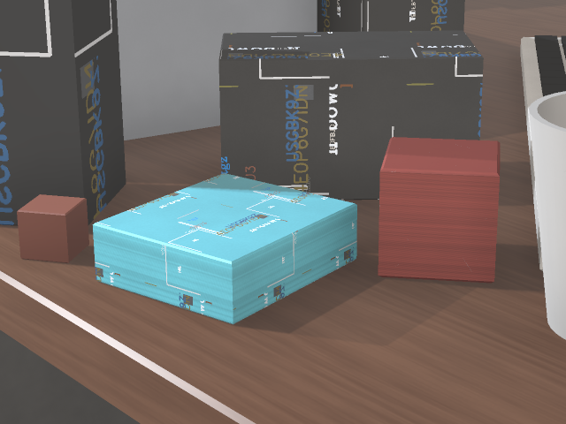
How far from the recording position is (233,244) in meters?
0.505

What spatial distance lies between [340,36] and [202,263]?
20.6 centimetres

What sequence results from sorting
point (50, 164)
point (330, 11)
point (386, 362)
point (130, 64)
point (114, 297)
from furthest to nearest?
point (330, 11) > point (130, 64) > point (50, 164) > point (114, 297) > point (386, 362)

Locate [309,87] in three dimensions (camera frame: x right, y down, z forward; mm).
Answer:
(13, -61, 616)

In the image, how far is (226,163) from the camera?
0.629 m

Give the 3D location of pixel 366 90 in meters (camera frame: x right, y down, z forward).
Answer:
(0.041, -0.059, 0.617)

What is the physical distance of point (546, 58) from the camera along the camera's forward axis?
0.858 m

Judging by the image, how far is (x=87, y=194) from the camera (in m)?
0.599

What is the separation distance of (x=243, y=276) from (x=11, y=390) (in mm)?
955

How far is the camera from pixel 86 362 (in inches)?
19.83

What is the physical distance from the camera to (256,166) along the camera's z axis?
2.065 ft

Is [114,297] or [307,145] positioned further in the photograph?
[307,145]

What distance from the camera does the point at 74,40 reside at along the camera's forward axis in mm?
570

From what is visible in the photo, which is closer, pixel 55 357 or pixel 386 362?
pixel 386 362

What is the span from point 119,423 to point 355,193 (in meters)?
0.934

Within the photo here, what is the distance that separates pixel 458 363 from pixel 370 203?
0.180 meters

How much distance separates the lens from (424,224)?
529mm
